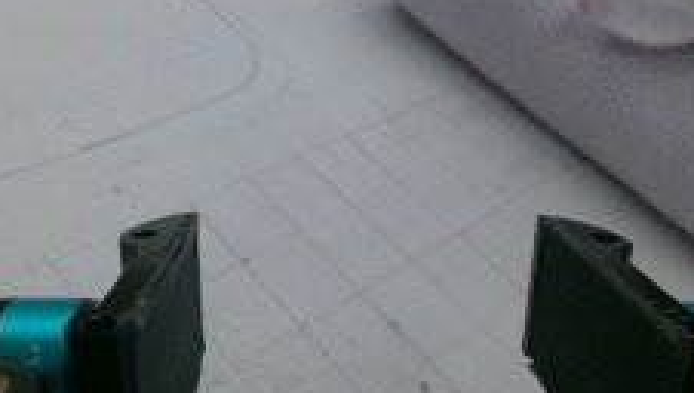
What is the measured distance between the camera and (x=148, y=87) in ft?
0.687

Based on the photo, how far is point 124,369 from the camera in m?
0.068

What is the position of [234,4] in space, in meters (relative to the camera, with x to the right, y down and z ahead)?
(-0.043, -0.073, 0.258)

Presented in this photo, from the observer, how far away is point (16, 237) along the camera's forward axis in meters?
0.157

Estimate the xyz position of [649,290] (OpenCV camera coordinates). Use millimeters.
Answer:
(36, 11, 82)

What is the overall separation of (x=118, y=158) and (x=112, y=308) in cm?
12.1

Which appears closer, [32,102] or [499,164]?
[32,102]

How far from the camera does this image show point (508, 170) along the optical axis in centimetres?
22.2

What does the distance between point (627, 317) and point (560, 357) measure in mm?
20

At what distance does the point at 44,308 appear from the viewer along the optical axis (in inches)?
3.02

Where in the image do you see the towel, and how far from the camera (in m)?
(600, 62), 0.221 m

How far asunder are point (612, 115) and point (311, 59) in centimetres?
10.3

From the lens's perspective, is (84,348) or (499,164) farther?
(499,164)

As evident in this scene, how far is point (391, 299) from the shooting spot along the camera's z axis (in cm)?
17.1

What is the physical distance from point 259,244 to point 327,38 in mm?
109

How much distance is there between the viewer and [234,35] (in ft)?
0.793

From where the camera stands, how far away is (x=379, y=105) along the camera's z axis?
231 millimetres
